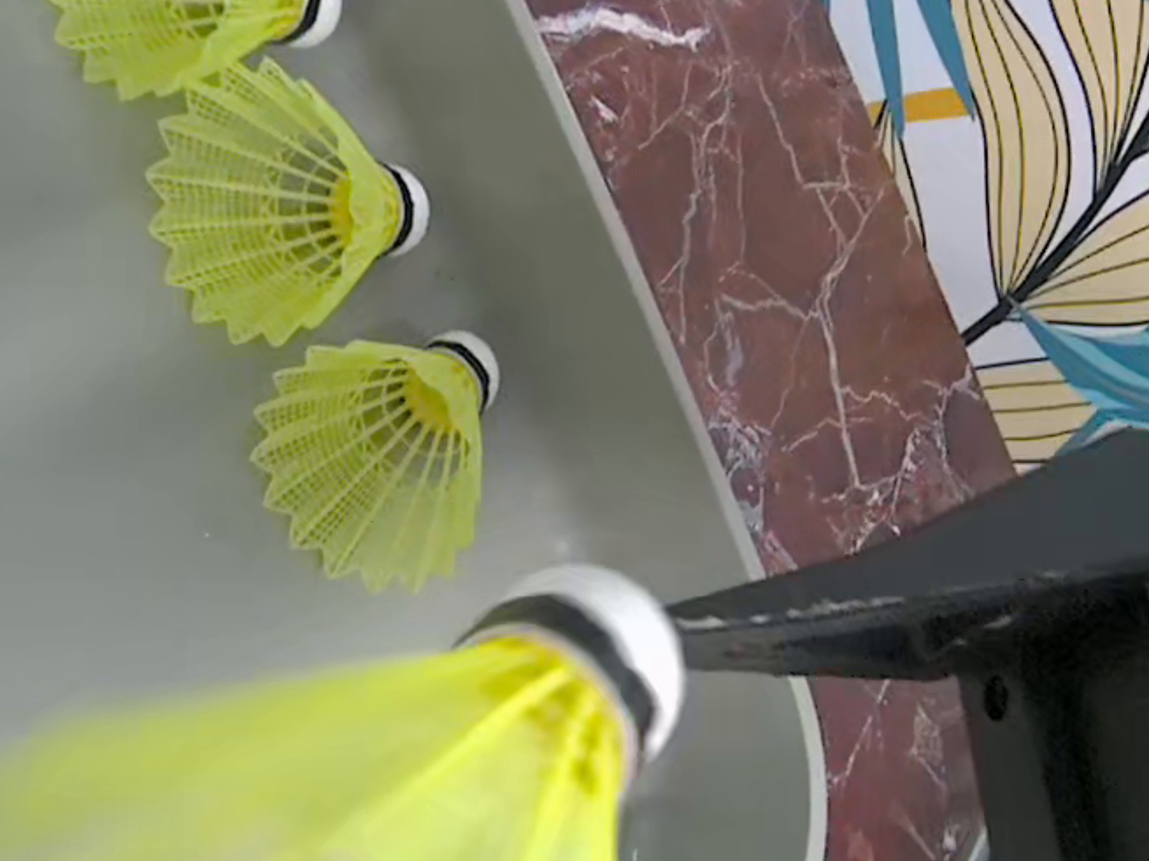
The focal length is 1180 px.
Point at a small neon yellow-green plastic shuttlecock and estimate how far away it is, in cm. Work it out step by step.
Position in the image: (374, 416)
Edges: (353, 572), (384, 345)
Size in pixels = √((384 − 353)² + (572 − 345)²) = 229 px
Real size ≈ 6.0 cm
Distance from the camera = focal length × real size / size in pixels = 1180 × 6.0 / 229 = 30.9 cm
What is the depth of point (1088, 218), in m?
0.658
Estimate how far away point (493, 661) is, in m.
0.128
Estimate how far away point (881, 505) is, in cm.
55.5
